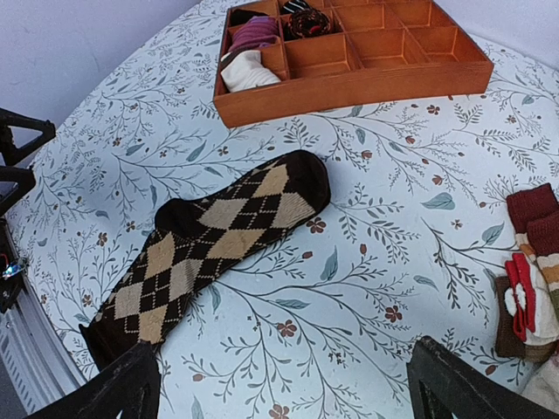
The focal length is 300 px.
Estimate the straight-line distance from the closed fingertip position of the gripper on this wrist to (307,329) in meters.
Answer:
0.145

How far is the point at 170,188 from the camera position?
329mm

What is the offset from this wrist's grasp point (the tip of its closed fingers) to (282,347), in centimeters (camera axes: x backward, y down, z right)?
(-13.2, 6.2, 0.0)

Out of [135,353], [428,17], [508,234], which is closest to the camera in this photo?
[135,353]

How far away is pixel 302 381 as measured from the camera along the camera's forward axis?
0.686ft

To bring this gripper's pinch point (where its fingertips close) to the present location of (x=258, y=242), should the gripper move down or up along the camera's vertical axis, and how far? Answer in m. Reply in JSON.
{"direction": "up", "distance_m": 0.021}

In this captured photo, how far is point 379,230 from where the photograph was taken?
256mm

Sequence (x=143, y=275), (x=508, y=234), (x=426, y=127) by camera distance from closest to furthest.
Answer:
(x=508, y=234) < (x=143, y=275) < (x=426, y=127)

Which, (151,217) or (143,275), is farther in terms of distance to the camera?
(151,217)

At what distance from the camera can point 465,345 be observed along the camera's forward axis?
0.631 ft

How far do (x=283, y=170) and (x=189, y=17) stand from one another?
0.562m

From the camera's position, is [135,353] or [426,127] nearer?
[135,353]

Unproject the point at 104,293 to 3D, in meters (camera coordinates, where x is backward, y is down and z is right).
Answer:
(-0.281, 0.095, -0.196)

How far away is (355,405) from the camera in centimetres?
19.1

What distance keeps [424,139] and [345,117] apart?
9.3 centimetres

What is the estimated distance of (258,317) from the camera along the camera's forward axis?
241 mm

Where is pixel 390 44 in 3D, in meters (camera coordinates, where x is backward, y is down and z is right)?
(-0.344, -0.221, 0.149)

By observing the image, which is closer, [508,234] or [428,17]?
[508,234]

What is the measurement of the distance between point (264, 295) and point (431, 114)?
269mm

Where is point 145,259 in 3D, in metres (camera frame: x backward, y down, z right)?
(-0.277, 0.052, -0.137)

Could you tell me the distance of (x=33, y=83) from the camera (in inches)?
16.66

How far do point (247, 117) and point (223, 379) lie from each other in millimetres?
279

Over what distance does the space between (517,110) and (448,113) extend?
0.108 metres

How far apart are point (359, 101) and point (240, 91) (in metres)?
0.137

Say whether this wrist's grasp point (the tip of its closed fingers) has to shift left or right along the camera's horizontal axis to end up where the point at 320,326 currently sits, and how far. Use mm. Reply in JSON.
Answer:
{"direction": "right", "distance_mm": 31}

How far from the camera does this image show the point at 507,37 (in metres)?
0.348

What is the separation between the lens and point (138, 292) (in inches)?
10.38
